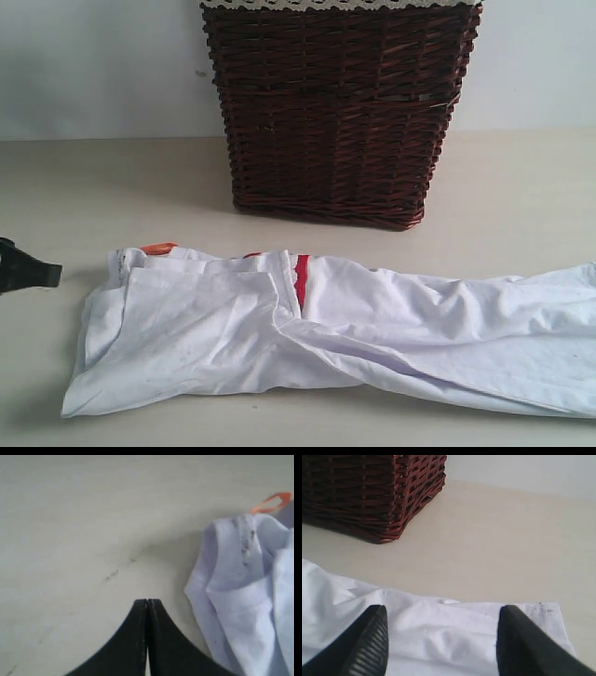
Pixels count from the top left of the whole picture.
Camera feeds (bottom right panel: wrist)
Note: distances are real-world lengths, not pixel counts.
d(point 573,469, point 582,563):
22.0 centimeters
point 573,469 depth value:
61.2 centimeters
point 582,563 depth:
48.2 centimeters
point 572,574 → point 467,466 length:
30.4 centimeters
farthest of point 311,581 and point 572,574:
Point 572,574
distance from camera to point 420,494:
51.3 centimeters
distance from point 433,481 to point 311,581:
28.6 centimeters
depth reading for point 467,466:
64.0 centimeters
